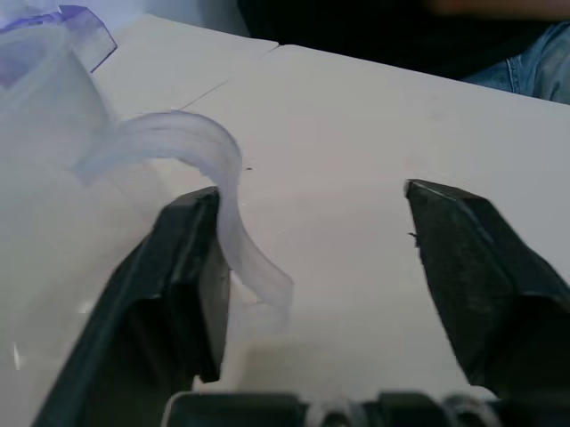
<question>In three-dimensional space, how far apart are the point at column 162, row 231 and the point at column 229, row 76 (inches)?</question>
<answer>Around 10.8 inches</answer>
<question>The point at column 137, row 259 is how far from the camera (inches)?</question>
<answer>Around 2.5 inches</answer>
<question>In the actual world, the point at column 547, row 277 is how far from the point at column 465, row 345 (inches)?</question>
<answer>Around 0.8 inches</answer>
